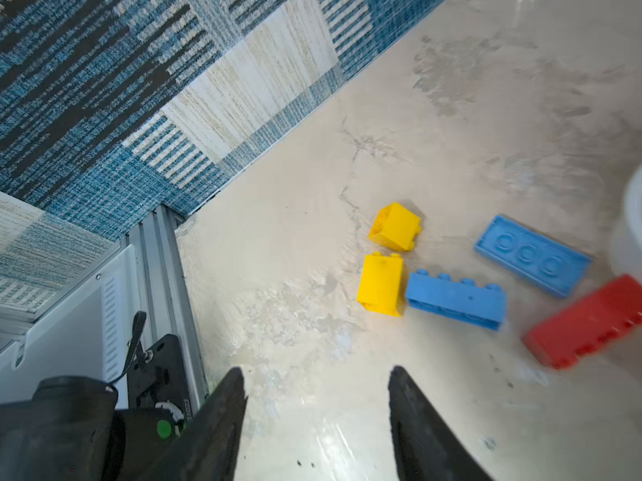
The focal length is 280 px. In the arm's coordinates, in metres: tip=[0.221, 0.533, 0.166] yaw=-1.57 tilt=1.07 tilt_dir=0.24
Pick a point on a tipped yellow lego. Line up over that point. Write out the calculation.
Tipped yellow lego: at (395, 226)
Spot straight below the gripper: (395, 405)
Offset right in the picture: about 0.022 m
Offset up in the picture: about 0.127 m
Picture right, in the arm's axes = (cos(yaw), sin(yaw)) = (cos(-1.57), sin(-1.57)) = (0.001, -1.000)
Picture up, in the arm's axes = (-sin(yaw), cos(yaw)) = (1.000, 0.001)
Move = offset right * picture right + offset up * picture up = 0.022 * (0.001, -1.000) + 0.127 * (1.000, 0.001) = (0.127, -0.022) m
New position = tip + move = (0.221, 0.533) + (0.127, -0.022) = (0.348, 0.511) m
Distance to move = sqrt(0.127^2 + (-0.022)^2) = 0.129 m
Lined up before moving (within 0.02 m)? 0.129 >= 0.02, so no
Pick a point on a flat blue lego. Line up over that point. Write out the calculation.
Flat blue lego: at (534, 254)
Spot straight below the gripper: (395, 405)
Offset right in the picture: about 0.117 m
Offset up in the picture: about 0.090 m
Picture right, in the arm's axes = (cos(yaw), sin(yaw)) = (cos(-1.57), sin(-1.57)) = (0.001, -1.000)
Picture up, in the arm's axes = (-sin(yaw), cos(yaw)) = (1.000, 0.001)
Move = offset right * picture right + offset up * picture up = 0.117 * (0.001, -1.000) + 0.090 * (1.000, 0.001) = (0.090, -0.117) m
New position = tip + move = (0.221, 0.533) + (0.090, -0.117) = (0.311, 0.416) m
Distance to move = sqrt(0.090^2 + (-0.117)^2) = 0.148 m
Lined up before moving (within 0.02 m)? 0.148 >= 0.02, so no
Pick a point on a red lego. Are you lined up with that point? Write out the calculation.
Red lego: at (589, 321)
Spot straight below the gripper: (395, 405)
Offset right in the picture: about 0.125 m
Offset up in the picture: about 0.039 m
Picture right, in the arm's axes = (cos(yaw), sin(yaw)) = (cos(-1.57), sin(-1.57)) = (0.001, -1.000)
Picture up, in the arm's axes = (-sin(yaw), cos(yaw)) = (1.000, 0.001)
Move = offset right * picture right + offset up * picture up = 0.125 * (0.001, -1.000) + 0.039 * (1.000, 0.001) = (0.039, -0.125) m
New position = tip + move = (0.221, 0.533) + (0.039, -0.125) = (0.260, 0.408) m
Distance to move = sqrt(0.039^2 + (-0.125)^2) = 0.131 m
Lined up (within 0.02 m)? 0.131 >= 0.02, so no
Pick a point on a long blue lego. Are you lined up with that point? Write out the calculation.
Long blue lego: at (456, 299)
Spot straight below the gripper: (395, 405)
Offset right in the picture: about 0.057 m
Offset up in the picture: about 0.059 m
Picture right, in the arm's axes = (cos(yaw), sin(yaw)) = (cos(-1.57), sin(-1.57)) = (0.001, -1.000)
Picture up, in the arm's axes = (-sin(yaw), cos(yaw)) = (1.000, 0.001)
Move = offset right * picture right + offset up * picture up = 0.057 * (0.001, -1.000) + 0.059 * (1.000, 0.001) = (0.059, -0.057) m
New position = tip + move = (0.221, 0.533) + (0.059, -0.057) = (0.280, 0.476) m
Distance to move = sqrt(0.059^2 + (-0.057)^2) = 0.082 m
Lined up (within 0.02 m)? 0.082 >= 0.02, so no
